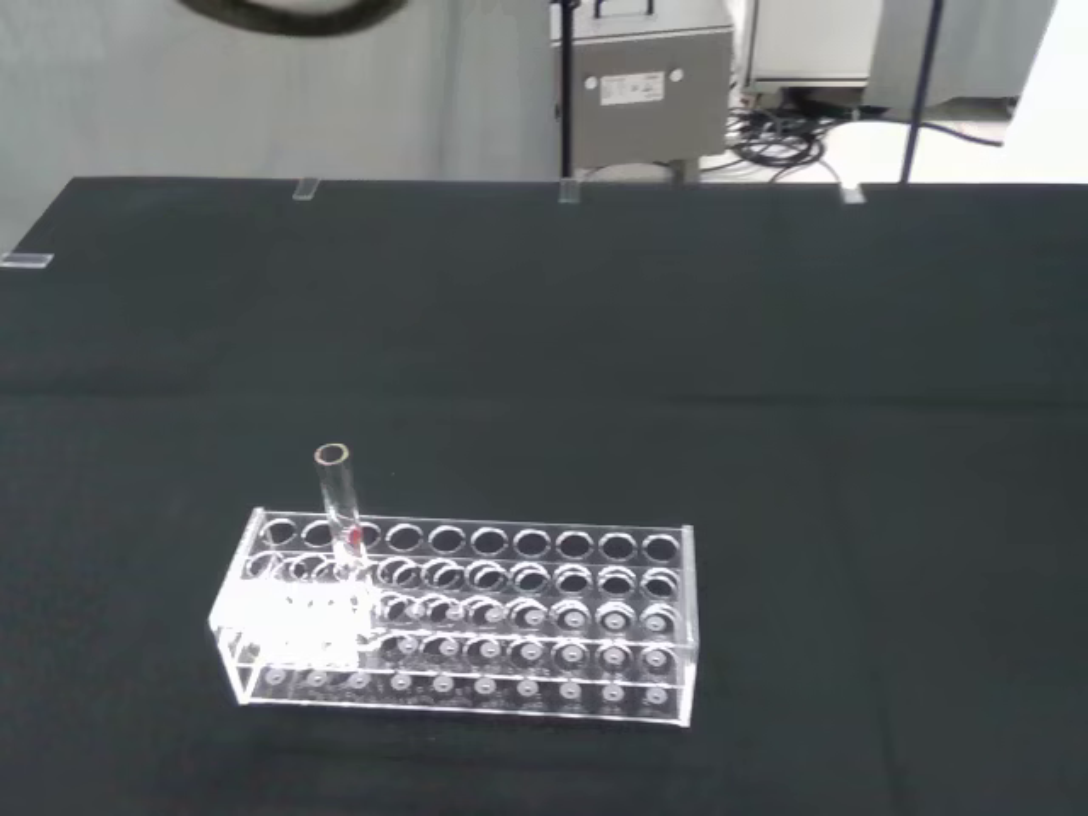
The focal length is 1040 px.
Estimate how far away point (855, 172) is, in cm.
263.8
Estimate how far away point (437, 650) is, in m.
0.58
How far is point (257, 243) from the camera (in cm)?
95.1
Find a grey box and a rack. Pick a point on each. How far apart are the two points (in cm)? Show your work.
Grey box: at (650, 80), depth ~ 215.8 cm
Rack: at (461, 617), depth ~ 58.8 cm
Offset across the image ~ 84.1 cm
Depth offset = 215.8 - 58.8 = 157.0 cm
Straight-line distance = sqrt(offset across the image**2 + depth offset**2) = sqrt(84.1**2 + 157.0**2) = 178.1 cm
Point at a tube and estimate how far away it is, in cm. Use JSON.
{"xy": [340, 498], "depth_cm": 53.5}
